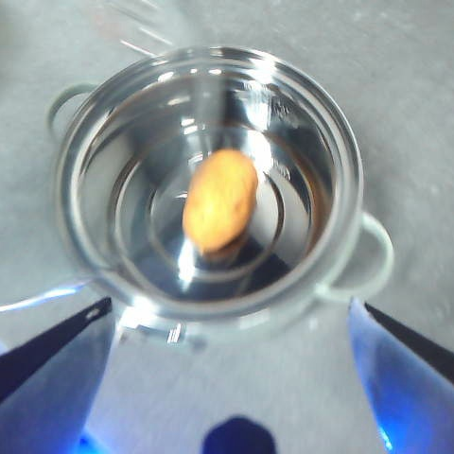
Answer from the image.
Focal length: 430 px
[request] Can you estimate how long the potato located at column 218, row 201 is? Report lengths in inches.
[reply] It's 3.6 in long.
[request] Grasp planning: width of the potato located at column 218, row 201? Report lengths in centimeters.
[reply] Best guess: 5.7 cm.
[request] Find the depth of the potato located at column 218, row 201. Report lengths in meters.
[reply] 0.344 m, roughly.
